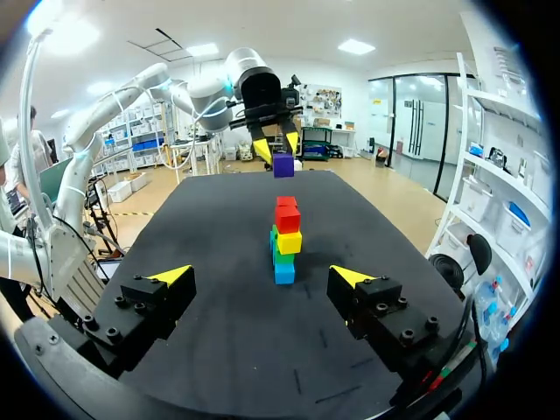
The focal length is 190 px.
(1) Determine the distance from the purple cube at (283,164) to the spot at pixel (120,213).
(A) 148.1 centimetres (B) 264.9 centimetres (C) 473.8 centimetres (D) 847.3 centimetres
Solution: (B) 264.9 centimetres
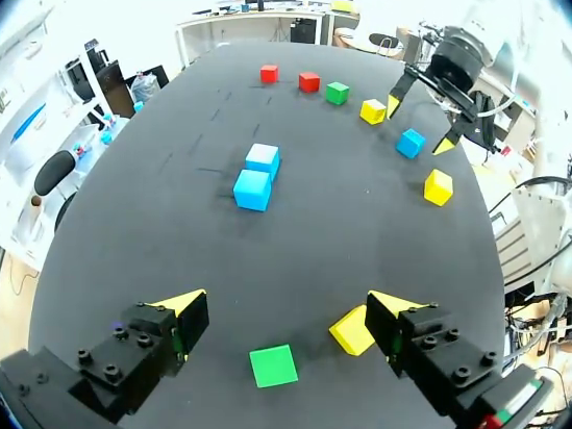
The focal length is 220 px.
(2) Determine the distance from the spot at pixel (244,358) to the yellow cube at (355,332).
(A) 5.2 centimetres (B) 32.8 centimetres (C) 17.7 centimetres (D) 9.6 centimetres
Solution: (D) 9.6 centimetres
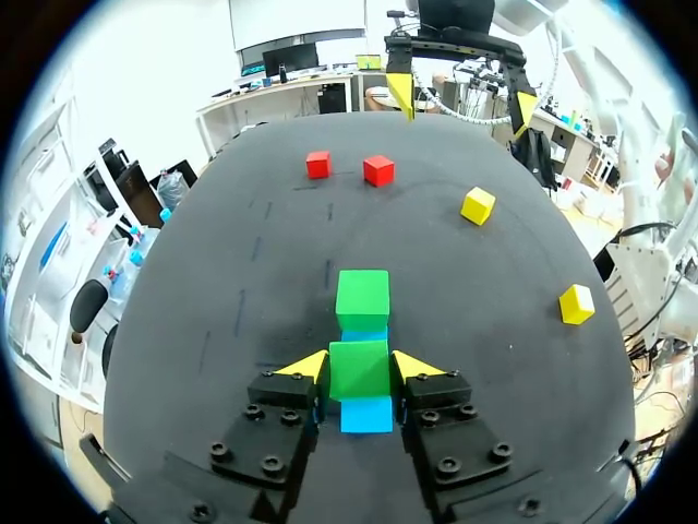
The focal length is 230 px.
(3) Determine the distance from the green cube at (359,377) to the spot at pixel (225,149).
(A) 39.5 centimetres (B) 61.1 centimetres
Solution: (B) 61.1 centimetres
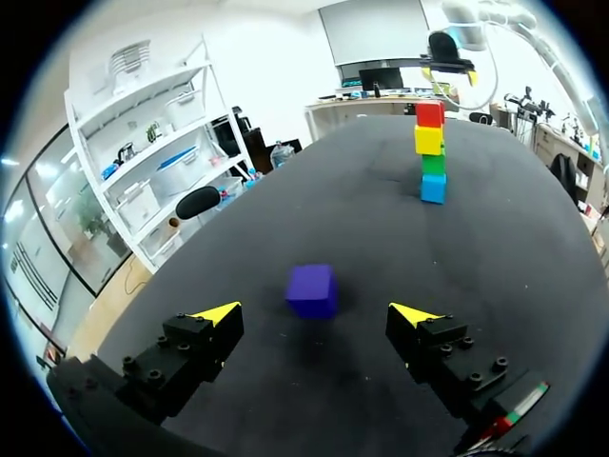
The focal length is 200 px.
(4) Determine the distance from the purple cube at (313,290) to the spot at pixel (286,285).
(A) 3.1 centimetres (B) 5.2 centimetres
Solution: (B) 5.2 centimetres
